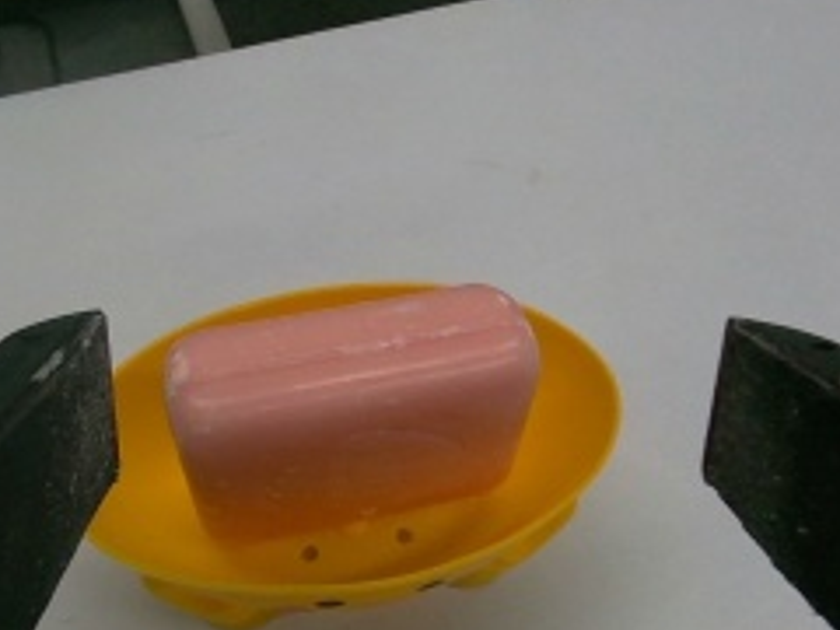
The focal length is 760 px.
### Please tell me the depth of the pink soap bar as seen from the camera. I need it in centimetres. Roughly is fine. Write numbers in words.
fifteen centimetres

### Actual length of the pink soap bar, please. I need it in centimetres. Roughly is fine. Write numbers in words.
seven centimetres

### Estimate how far from the lens the yellow bowl is. I need it in centimetres. Roughly is fine. Write numbers in words.
fifteen centimetres

